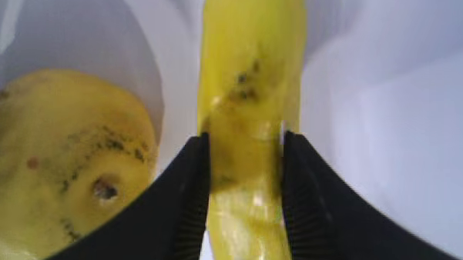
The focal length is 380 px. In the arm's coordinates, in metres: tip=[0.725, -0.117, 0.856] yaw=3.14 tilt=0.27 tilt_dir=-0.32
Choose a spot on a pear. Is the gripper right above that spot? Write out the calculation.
Pear: at (70, 164)
Spot straight below the gripper: (244, 160)
Gap right in the image: about -0.053 m
Gap up in the image: about -0.001 m
Image right, in the arm's axes = (cos(yaw), sin(yaw)) = (cos(3.14), sin(3.14)) = (-1.000, 0.002)
Image up, in the arm's axes = (-sin(yaw), cos(yaw)) = (-0.002, -1.000)
Move = gap right * image right + gap up * image up = -0.053 * (-1.000, 0.002) + (-0.001) * (-0.002, -1.000) = (0.053, 0.001) m
Goal = tip + move = (0.725, -0.117) + (0.053, 0.001) = (0.778, -0.116) m
Distance to move = sqrt(0.053^2 + 0.001^2) = 0.053 m
Lined up (within 0.02 m)? 0.053 >= 0.02, so no
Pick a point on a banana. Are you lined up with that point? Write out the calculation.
Banana: at (250, 88)
Spot straight below the gripper: (244, 160)
Gap right in the image: about 0.003 m
Gap up in the image: about 0.026 m
Image right, in the arm's axes = (cos(yaw), sin(yaw)) = (cos(3.14), sin(3.14)) = (-1.000, 0.002)
Image up, in the arm's axes = (-sin(yaw), cos(yaw)) = (-0.002, -1.000)
Move = gap right * image right + gap up * image up = 0.003 * (-1.000, 0.002) + 0.026 * (-0.002, -1.000) = (-0.003, -0.026) m
Goal = tip + move = (0.725, -0.117) + (-0.003, -0.026) = (0.722, -0.143) m
Distance to move = sqrt((-0.003)^2 + (-0.026)^2) = 0.026 m
Lined up (within 0.02 m)? 0.026 >= 0.02, so no
